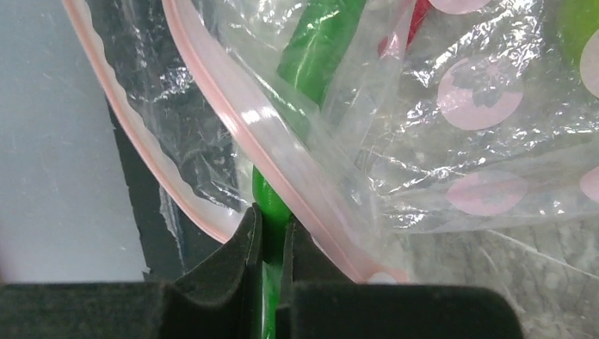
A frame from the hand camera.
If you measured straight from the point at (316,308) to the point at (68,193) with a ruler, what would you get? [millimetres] Around 435 millimetres, point to point.
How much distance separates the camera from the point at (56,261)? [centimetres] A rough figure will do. Its depth is about 45 centimetres.
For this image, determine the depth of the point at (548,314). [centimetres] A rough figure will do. Estimated at 21 centimetres.
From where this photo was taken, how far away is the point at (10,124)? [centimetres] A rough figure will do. Roughly 40 centimetres from the viewpoint.
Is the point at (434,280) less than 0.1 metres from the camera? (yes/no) No.
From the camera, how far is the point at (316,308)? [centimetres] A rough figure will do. About 3 centimetres.
